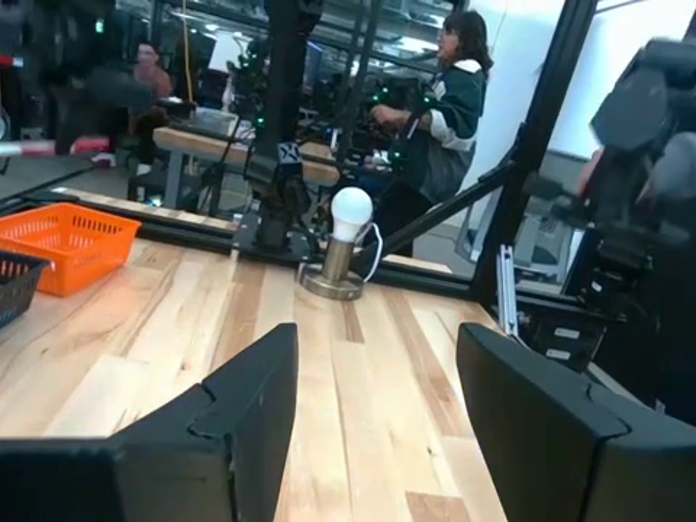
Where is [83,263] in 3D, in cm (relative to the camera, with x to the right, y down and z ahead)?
(-28.9, 0.2, 50.3)

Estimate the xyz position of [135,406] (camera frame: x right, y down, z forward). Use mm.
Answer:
(-168, 115, 366)

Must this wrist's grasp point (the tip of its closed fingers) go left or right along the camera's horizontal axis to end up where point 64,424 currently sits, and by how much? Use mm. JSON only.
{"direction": "left", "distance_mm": 212}

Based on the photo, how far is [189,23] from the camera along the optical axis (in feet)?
11.234

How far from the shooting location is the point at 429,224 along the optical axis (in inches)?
29.35

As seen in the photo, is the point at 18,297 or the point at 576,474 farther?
the point at 18,297

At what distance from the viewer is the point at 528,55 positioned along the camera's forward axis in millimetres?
3697

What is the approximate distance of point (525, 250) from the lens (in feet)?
8.372

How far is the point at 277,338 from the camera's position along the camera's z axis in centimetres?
9.5

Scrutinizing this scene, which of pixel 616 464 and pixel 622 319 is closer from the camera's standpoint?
pixel 616 464

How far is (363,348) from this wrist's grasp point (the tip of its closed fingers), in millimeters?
447

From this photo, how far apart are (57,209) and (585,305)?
0.856 meters

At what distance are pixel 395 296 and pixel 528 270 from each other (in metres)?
2.050

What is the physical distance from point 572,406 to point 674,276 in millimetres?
1263

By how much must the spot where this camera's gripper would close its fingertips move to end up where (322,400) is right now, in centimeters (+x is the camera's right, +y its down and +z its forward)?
(-3.2, 11.0, 32.5)

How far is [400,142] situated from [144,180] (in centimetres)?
138.6

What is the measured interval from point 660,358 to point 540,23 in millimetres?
3347

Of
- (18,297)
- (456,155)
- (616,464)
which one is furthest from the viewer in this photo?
(456,155)

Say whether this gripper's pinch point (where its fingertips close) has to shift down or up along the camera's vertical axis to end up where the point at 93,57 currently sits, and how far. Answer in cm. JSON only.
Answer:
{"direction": "up", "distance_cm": 21.7}

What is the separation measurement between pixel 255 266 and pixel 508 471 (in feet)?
2.145

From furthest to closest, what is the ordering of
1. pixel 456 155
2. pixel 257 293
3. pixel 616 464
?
pixel 456 155
pixel 257 293
pixel 616 464

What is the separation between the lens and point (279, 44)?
0.613 metres

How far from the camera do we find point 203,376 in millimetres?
426

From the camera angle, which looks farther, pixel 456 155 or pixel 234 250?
pixel 456 155

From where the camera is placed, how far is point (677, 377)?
43.24 inches

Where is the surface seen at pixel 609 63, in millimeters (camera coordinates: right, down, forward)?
(1869, -1415, 3376)

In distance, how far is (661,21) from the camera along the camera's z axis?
10.832ft
